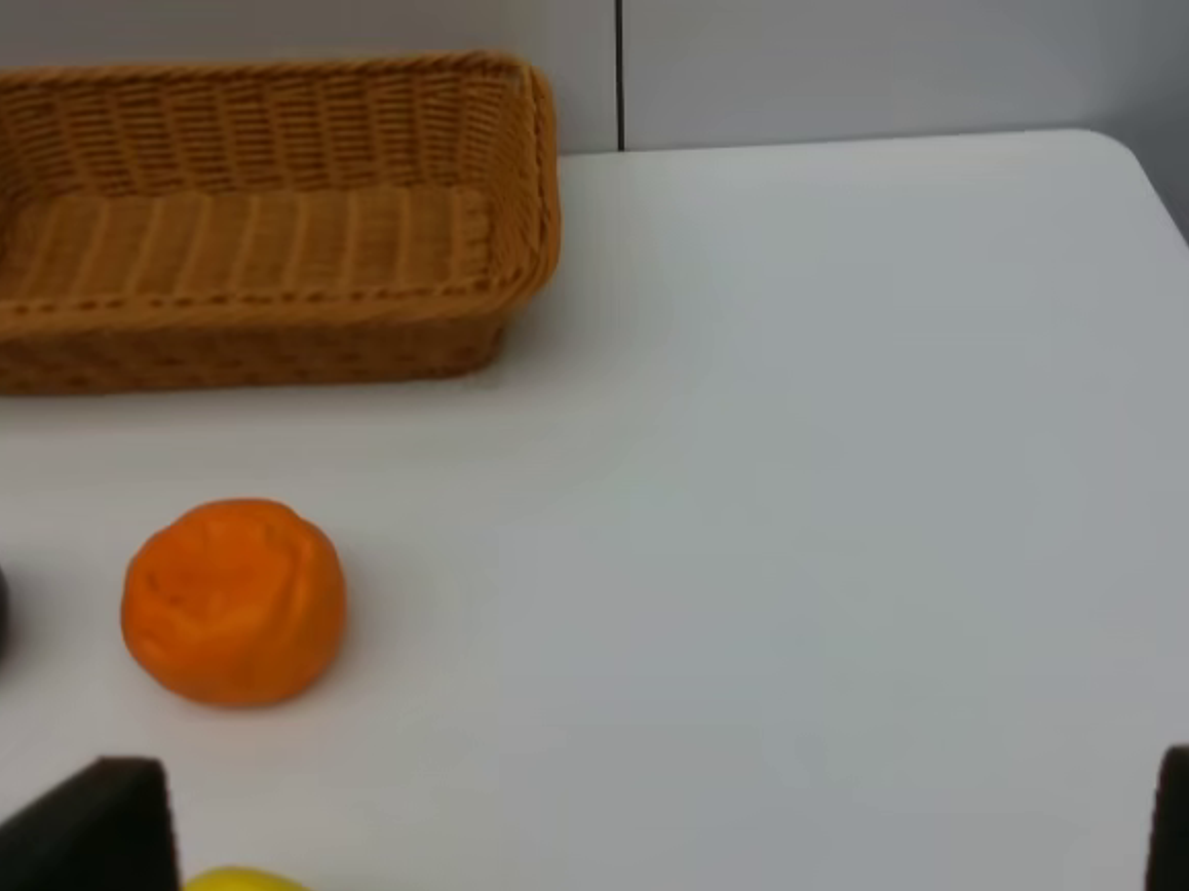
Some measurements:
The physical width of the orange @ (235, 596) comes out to seven centimetres.
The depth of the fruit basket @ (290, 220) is sixty-two centimetres.
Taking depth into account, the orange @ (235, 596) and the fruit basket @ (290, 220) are twenty-six centimetres apart.
